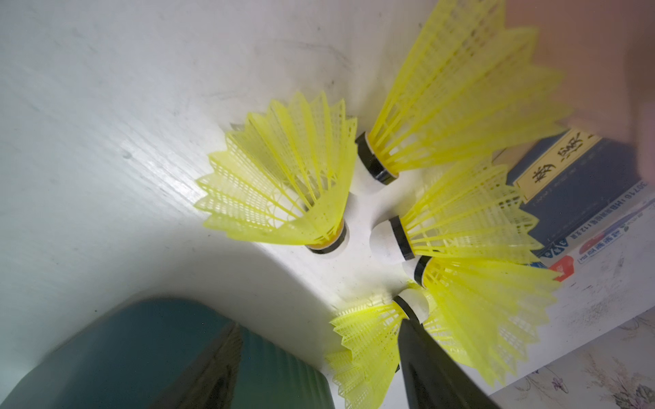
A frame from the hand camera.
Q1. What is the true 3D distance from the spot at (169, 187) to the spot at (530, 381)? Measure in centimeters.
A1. ~75.1 centimeters

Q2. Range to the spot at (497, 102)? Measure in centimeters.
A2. ~6.9 centimeters

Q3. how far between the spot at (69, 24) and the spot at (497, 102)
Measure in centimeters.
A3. ~14.0 centimeters

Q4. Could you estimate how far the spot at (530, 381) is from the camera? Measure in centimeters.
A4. ~49.8 centimeters

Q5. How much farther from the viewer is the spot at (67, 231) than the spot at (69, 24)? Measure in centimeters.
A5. ~3.4 centimeters

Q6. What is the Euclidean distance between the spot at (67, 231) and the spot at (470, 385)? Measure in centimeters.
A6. ~17.4 centimeters

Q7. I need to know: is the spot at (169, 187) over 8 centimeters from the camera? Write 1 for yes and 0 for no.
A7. 1

